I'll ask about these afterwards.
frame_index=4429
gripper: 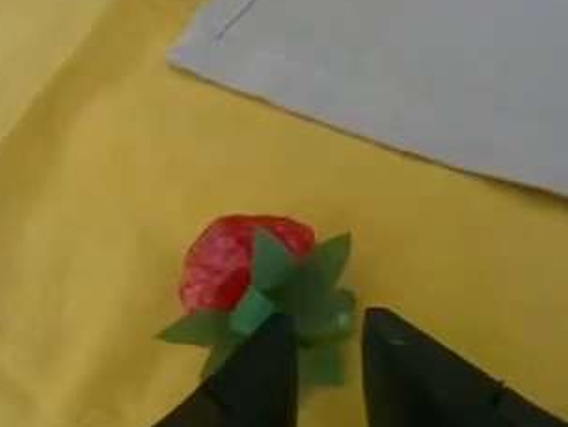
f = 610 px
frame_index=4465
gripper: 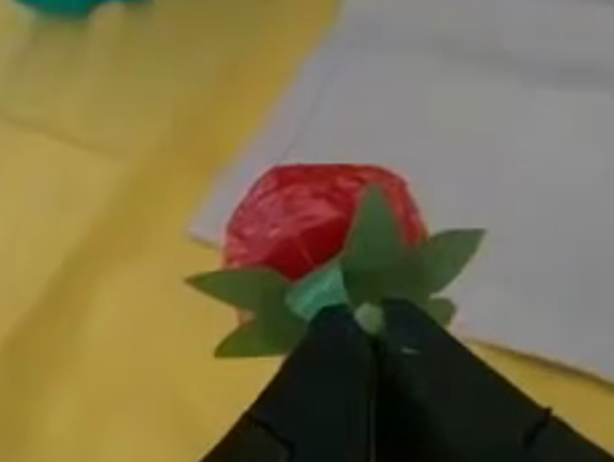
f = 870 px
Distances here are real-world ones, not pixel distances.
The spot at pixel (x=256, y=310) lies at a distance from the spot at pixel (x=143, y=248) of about 0.15m.
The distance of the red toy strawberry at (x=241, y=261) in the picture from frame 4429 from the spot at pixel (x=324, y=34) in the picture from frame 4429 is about 0.09m.
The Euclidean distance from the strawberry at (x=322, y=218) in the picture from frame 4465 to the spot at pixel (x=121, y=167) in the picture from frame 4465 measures 0.18m.
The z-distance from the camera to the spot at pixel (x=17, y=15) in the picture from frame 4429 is 0.22m.
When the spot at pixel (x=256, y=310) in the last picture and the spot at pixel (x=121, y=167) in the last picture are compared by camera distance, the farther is the spot at pixel (x=121, y=167) in the last picture.
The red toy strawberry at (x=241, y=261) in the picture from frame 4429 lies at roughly 0.11m from the camera.
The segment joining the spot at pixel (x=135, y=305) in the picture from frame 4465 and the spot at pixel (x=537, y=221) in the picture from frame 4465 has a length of 0.11m.
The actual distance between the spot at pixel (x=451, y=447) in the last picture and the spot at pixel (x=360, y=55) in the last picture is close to 0.23m.
